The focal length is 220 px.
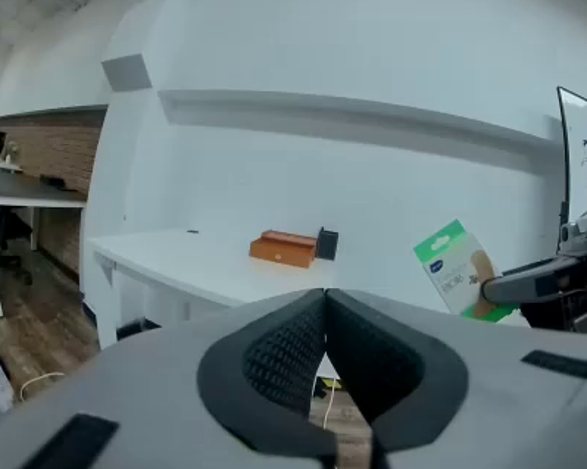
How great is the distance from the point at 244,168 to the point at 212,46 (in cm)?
78.6

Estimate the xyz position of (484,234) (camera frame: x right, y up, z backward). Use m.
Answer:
(1.043, -0.050, -0.980)

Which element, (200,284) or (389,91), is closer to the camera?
(200,284)

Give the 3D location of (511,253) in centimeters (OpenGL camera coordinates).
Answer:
(123.7, -18.1, -95.6)

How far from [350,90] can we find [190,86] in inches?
35.90

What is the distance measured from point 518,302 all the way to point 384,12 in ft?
4.77

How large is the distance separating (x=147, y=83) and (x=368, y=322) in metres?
1.63

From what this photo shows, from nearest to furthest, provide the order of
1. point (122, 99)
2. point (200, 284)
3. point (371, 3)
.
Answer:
1. point (200, 284)
2. point (371, 3)
3. point (122, 99)

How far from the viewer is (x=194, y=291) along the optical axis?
1.973 ft

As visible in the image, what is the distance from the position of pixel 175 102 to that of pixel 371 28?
1315 mm

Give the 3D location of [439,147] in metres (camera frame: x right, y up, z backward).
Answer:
(0.784, 0.444, -0.975)

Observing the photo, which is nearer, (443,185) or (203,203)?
(443,185)

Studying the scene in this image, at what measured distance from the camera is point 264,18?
3.021 feet

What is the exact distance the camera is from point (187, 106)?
1.25 metres

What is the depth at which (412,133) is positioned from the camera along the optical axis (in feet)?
3.27

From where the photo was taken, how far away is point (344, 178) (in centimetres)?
110.0

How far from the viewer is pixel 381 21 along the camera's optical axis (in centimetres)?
78.6

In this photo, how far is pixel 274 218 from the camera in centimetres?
120.0

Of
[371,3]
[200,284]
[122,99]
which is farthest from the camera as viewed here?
[122,99]

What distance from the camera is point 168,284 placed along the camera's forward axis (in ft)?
2.03

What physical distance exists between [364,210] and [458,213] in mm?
525

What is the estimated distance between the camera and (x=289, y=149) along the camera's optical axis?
3.751 ft

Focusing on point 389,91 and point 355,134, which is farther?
point 355,134
